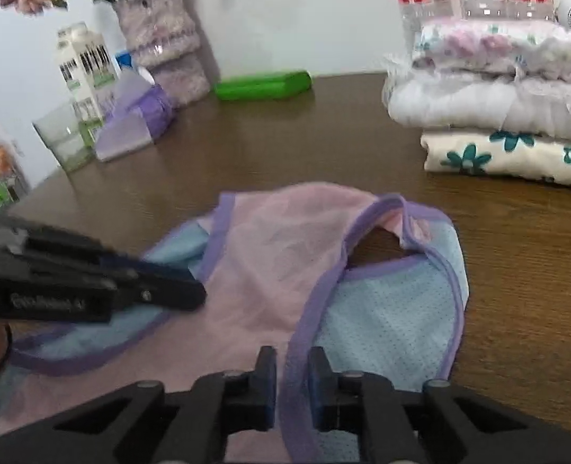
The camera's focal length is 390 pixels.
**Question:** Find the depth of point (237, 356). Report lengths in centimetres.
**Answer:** 17.9cm

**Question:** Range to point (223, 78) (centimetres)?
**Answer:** 74.7cm

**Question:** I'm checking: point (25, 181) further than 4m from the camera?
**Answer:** No

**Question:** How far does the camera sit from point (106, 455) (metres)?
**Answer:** 0.055m

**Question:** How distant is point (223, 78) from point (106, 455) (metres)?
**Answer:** 0.781m

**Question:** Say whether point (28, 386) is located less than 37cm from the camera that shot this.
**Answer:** Yes

